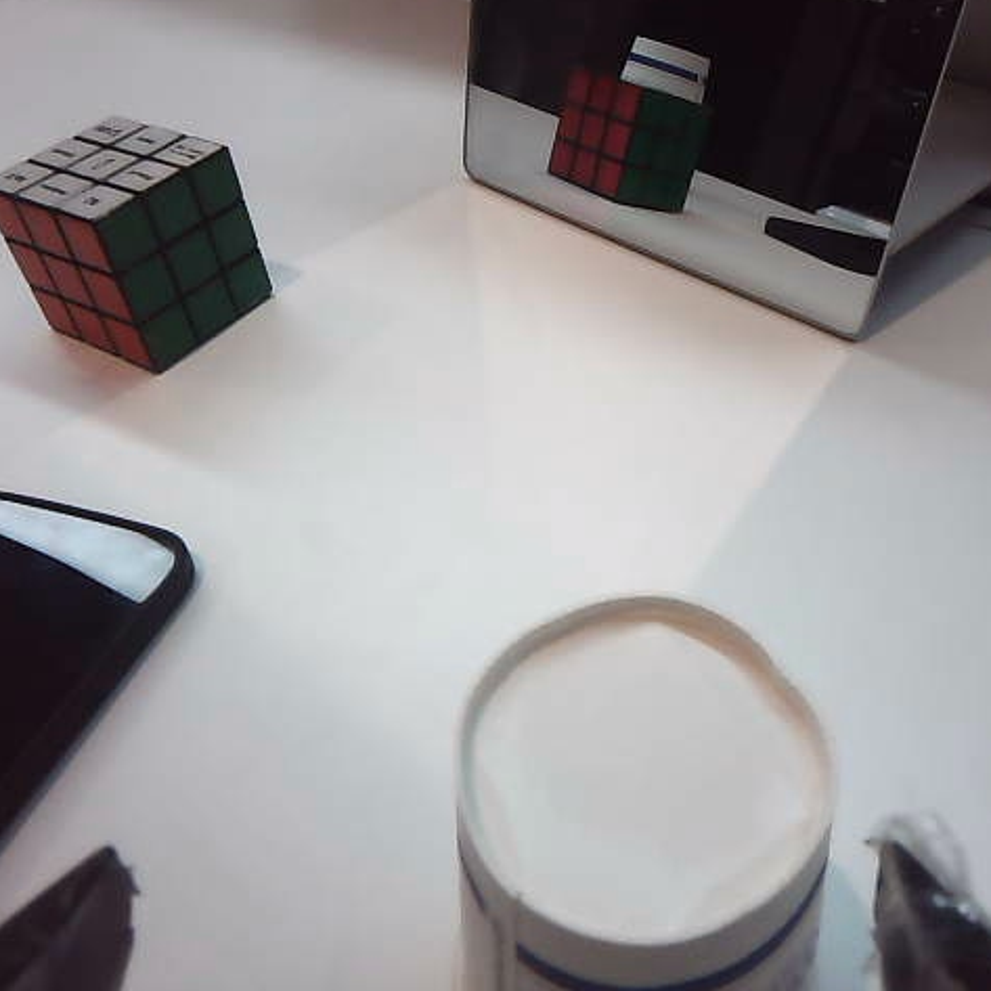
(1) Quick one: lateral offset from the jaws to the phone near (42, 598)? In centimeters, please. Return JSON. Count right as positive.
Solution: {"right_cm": -13.7}
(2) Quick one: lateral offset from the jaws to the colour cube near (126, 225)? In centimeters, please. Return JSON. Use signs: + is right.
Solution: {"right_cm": -14.2}
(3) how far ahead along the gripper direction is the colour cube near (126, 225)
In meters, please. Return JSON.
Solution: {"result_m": 0.231}
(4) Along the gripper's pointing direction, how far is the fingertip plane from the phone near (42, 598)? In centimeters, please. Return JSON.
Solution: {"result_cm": 13.1}
